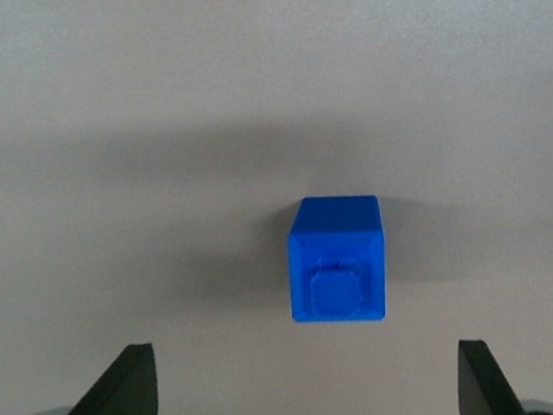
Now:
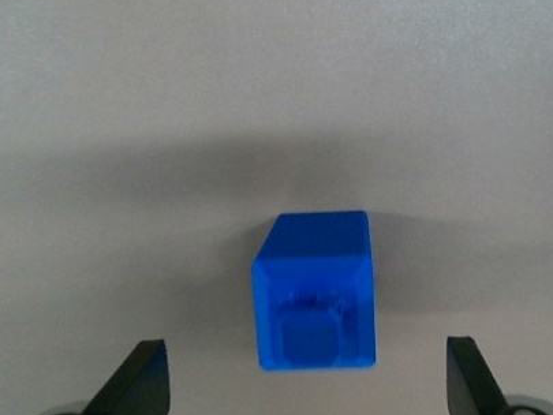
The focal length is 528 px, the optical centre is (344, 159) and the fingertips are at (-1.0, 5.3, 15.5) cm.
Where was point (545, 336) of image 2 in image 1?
[524, 302]
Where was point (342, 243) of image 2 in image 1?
[359, 222]
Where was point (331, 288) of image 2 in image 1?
[351, 257]
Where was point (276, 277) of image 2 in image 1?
[307, 248]
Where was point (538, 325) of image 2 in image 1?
[519, 292]
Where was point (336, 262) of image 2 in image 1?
[356, 237]
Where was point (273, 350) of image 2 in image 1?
[304, 304]
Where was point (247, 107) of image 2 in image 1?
[275, 106]
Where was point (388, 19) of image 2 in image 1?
[397, 36]
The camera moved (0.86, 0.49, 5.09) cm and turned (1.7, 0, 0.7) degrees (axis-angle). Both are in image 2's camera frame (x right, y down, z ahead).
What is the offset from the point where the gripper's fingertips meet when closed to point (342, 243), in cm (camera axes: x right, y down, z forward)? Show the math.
In image 1: (359, 222)
Lens distortion: small
Without the rotation = (359, 222) rotated by (-1.7, 0, -0.7) degrees = (360, 238)
Disparity in x = 360 - 342 = 18 px
Pixels from centre = 360 - 344 = 16 px
Depth = (focal length * move right - pixels from centre * move ahead) / disparity = (528 * 0.86 - 16 * 5.09) / 18 = (454.08 - 81.44) / 18 = 372.64 / 18 = 20.7 cm
Right of the camera = (x - centre x) * depth / focal length = (342 - 344) * 20.7 / 528 = -0.1 cm
Down from the camera = (y - centre y) * depth / focal length = (243 - 159) * 20.7 / 528 = 3.3 cm
Offset = (right, down, depth) - fingertips = (-0.1, 3.3, 20.7) - (-1.0, 5.3, 15.5) = (0.9, -2.0, 5.2) cm
Would closing now pinch that exact spot? no
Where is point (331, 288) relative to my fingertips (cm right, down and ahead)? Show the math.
In image 1: (351, 257)
Lens distortion: small
Without the rotation = (351, 257) rotated by (-1.7, 0, -0.7) degrees = (352, 273)
Disparity in x = 352 - 331 = 21 px
Pixels from centre = 352 - 344 = 8 px
Depth = (focal length * move right - pixels from centre * move ahead) / disparity = (528 * 0.86 - 8 * 5.09) / 21 = (454.08 - 40.72) / 21 = 413.36 / 21 = 19.7 cm
Right of the camera = (x - centre x) * depth / focal length = (331 - 344) * 19.7 / 528 = -0.5 cm
Down from the camera = (y - centre y) * depth / focal length = (288 - 159) * 19.7 / 528 = 4.8 cm
Offset = (right, down, depth) - fingertips = (-0.5, 4.8, 19.7) - (-1.0, 5.3, 15.5) = (0.5, -0.5, 4.2) cm
Would closing now pinch that exact spot? no
